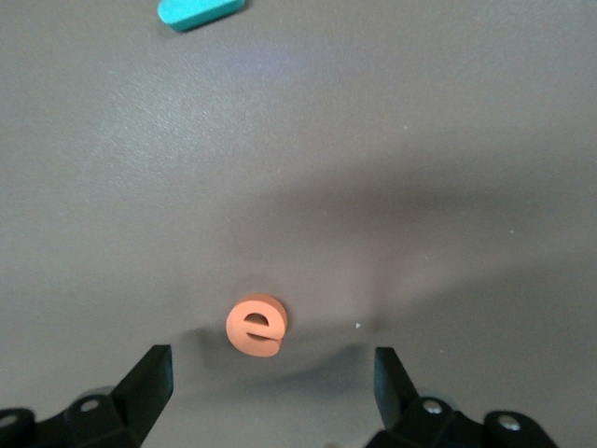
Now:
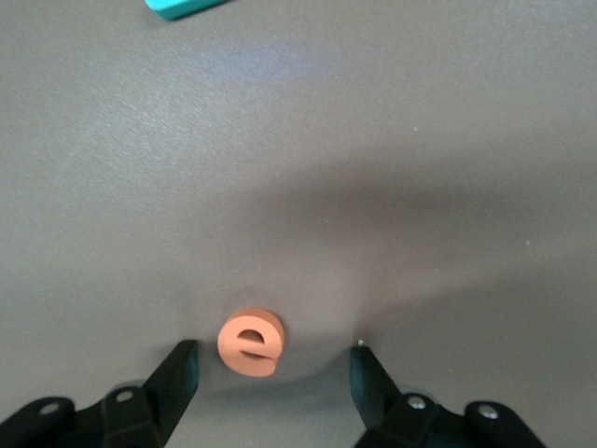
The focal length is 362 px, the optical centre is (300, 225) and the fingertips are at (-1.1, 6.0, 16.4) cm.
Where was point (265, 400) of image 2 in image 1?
[271, 379]
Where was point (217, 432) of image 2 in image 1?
[225, 409]
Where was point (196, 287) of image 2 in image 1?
[205, 274]
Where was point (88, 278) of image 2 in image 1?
[107, 267]
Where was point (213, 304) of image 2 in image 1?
[221, 291]
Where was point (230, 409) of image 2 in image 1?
[238, 387]
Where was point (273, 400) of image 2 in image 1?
[278, 379]
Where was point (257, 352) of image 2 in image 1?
[263, 334]
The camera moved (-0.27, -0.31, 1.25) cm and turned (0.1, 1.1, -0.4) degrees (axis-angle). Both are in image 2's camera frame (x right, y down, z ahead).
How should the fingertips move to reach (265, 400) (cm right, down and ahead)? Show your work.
Same point in image 1: (271, 379)
Lens distortion: small
With the camera's turn undone = (271, 379) rotated by (-0.1, -1.1, 0.4) degrees = (263, 380)
Shift in y = 380 - 400 = -20 px
Pixels from centre = 380 - 225 = 155 px
Depth = (focal length * move down - pixels from centre * move ahead) / shift = (362 * (-0.31) - 155 * 1.25) / (-20) = (-112.22 - 193.75) / (-20) = -305.97 / (-20) = 15.3 cm
Right of the camera = (x - centre x) * depth / focal length = (265 - 300) * 15.3 / 362 = -1.5 cm
Down from the camera = (y - centre y) * depth / focal length = (400 - 225) * 15.3 / 362 = 7.4 cm
Offset = (right, down, depth) - fingertips = (-1.5, 7.4, 15.3) - (-1.1, 6.0, 16.4) = (-0.4, 1.4, -1.1) cm
Between the fingers? maybe
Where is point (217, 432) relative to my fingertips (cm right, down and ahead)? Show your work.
Same point in image 1: (225, 409)
Lens distortion: small
With the camera's turn undone = (225, 409) rotated by (-0.1, -1.1, 0.4) degrees = (216, 410)
Shift in y = 410 - 432 = -22 px
Pixels from centre = 410 - 225 = 185 px
Depth = (focal length * move down - pixels from centre * move ahead) / shift = (362 * (-0.31) - 185 * 1.25) / (-22) = (-112.22 - 231.25) / (-22) = -343.47 / (-22) = 15.6 cm
Right of the camera = (x - centre x) * depth / focal length = (217 - 300) * 15.6 / 362 = -3.6 cm
Down from the camera = (y - centre y) * depth / focal length = (432 - 225) * 15.6 / 362 = 8.9 cm
Offset = (right, down, depth) - fingertips = (-3.6, 8.9, 15.6) - (-1.1, 6.0, 16.4) = (-2.5, 2.9, -0.8) cm
Between the fingers? no
